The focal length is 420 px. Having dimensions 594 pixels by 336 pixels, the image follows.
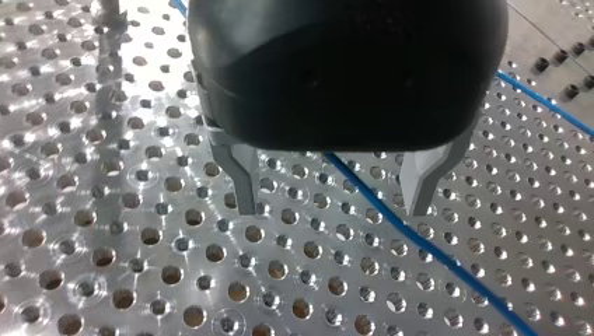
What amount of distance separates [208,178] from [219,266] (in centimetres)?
4.5

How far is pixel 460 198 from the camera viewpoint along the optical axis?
0.785ft

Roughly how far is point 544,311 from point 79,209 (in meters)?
0.224

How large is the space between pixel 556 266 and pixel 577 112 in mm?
143

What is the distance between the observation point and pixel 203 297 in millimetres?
176

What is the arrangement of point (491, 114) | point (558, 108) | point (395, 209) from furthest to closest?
point (558, 108), point (491, 114), point (395, 209)

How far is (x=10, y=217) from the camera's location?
175 mm

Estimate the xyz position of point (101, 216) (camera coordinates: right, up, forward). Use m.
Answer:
(-0.086, -0.015, 0.184)

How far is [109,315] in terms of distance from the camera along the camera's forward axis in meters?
0.164

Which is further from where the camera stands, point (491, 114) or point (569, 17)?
point (569, 17)

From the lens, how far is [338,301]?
0.189 m

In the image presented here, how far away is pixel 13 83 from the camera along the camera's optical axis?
20.9 cm

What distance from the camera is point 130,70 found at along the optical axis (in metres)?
0.231

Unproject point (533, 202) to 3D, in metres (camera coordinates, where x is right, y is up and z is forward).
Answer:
(0.138, -0.013, 0.256)

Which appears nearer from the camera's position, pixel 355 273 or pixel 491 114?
pixel 355 273

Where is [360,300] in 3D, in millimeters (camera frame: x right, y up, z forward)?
(27, -54, 192)

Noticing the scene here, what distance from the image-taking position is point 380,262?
0.205m

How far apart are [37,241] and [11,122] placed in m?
0.063

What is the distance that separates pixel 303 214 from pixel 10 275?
0.403 feet

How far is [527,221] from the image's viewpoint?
24.2 centimetres

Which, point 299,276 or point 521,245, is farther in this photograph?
point 521,245

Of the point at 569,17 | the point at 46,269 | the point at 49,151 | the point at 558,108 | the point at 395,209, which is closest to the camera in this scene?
the point at 46,269

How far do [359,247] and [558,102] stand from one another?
21.3 cm
